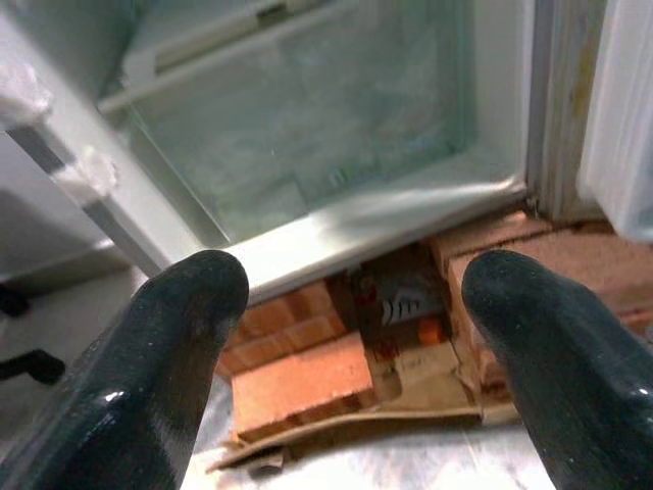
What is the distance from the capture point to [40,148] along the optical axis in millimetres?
324

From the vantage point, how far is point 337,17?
0.389 metres

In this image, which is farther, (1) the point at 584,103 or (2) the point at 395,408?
(2) the point at 395,408

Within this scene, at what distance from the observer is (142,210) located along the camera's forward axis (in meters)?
0.415

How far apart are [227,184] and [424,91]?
0.828 feet

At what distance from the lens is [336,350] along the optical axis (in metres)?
0.603

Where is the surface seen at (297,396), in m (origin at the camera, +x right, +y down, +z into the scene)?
(-0.046, 0.209, 0.576)

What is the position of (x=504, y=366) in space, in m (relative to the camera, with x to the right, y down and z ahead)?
(0.038, 0.027, 0.091)

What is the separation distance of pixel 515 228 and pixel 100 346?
0.508 m

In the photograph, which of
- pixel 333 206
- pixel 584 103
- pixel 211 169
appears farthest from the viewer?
pixel 333 206

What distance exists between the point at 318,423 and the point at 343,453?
0.077 metres

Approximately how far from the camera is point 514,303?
81 millimetres

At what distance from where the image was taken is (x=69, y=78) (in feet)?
1.197

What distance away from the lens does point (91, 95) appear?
1.270 feet

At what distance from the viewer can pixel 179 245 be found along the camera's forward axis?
0.469m

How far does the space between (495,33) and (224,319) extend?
16.49 inches

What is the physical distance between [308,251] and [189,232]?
147mm

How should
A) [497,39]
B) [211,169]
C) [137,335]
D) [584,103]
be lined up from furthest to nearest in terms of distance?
[211,169] → [497,39] → [584,103] → [137,335]

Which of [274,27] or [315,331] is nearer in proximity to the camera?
[274,27]

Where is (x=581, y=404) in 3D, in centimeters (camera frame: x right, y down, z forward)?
(3.8, 2.4, 6.3)

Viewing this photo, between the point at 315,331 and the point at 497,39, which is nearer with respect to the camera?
the point at 497,39

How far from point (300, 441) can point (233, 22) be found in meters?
0.531

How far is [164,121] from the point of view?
420 mm
